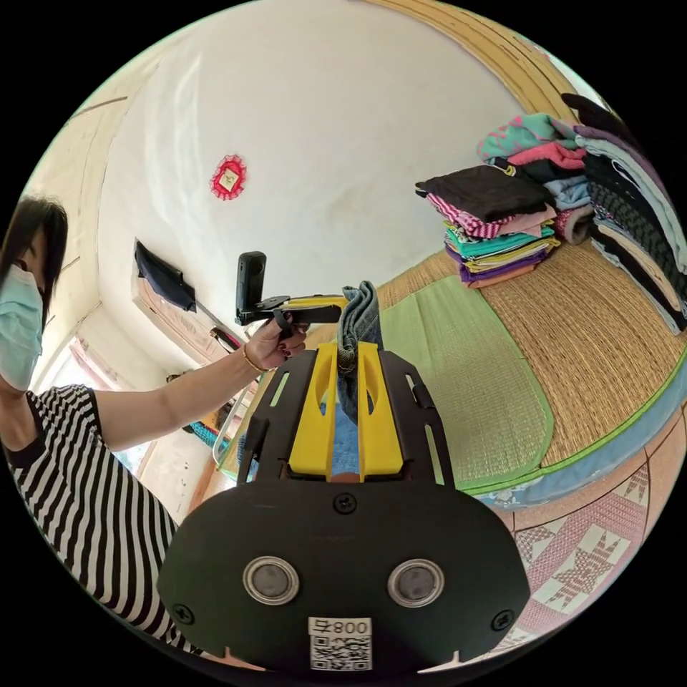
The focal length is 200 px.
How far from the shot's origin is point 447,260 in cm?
87.3

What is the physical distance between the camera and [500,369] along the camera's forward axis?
0.397m

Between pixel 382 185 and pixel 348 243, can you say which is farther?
pixel 348 243

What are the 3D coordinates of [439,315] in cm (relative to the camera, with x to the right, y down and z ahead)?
(33.9, -12.5, 68.2)

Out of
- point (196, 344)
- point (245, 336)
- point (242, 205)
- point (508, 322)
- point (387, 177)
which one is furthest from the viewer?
point (196, 344)

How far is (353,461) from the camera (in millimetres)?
502

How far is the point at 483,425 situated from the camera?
1.140 feet

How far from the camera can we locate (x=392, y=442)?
67 mm

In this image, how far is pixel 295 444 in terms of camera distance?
0.065 m

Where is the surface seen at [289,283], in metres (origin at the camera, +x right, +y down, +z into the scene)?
(-0.378, -0.444, 1.271)

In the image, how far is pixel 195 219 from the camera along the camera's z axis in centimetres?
98.4

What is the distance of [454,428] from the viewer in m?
0.389

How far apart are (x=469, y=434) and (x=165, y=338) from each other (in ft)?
10.238

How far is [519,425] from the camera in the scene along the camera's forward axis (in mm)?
286

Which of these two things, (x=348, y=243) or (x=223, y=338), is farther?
(x=223, y=338)

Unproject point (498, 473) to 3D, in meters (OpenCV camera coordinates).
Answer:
(0.282, 0.228, 0.263)

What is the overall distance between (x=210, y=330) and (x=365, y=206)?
1.650 metres

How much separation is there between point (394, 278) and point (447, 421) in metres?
0.929

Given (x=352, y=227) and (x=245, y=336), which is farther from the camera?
(x=245, y=336)

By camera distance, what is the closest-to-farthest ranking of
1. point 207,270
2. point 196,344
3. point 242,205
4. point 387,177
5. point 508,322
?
point 508,322
point 387,177
point 242,205
point 207,270
point 196,344

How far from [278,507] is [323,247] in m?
1.217

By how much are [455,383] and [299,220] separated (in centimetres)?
109.6

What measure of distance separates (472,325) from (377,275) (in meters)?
0.743
